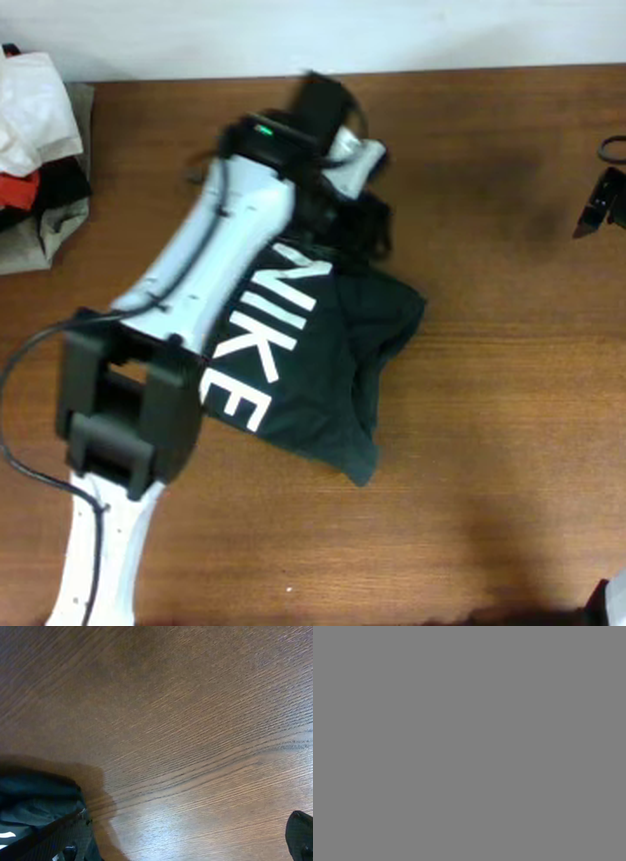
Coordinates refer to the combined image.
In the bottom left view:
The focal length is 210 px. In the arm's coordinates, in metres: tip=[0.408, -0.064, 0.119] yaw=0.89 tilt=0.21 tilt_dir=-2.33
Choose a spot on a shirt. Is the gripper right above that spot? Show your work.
Shirt: pixel (21, 797)
Where the gripper would land: (215, 727)
Offset right in the image ≈ -0.259 m
Offset up in the image ≈ -0.114 m
Image right, in the arm's axes = (cos(yaw), sin(yaw)) = (cos(0.89), sin(0.89)) = (0.629, 0.777)
Image up, in the arm's axes = (-sin(yaw), cos(yaw)) = (-0.777, 0.629)
Move = offset right · image right + offset up · image up = -0.259 · (0.629, 0.777) + (-0.114) · (-0.777, 0.629) = (-0.074, -0.273) m
New position = tip + move = (0.408, -0.064) + (-0.074, -0.273) = (0.334, -0.337) m
Length of the move = √((-0.074)² + (-0.273)²) = 0.283 m
Lined up (within 0.02 m)? 0.283 ≥ 0.02, so no
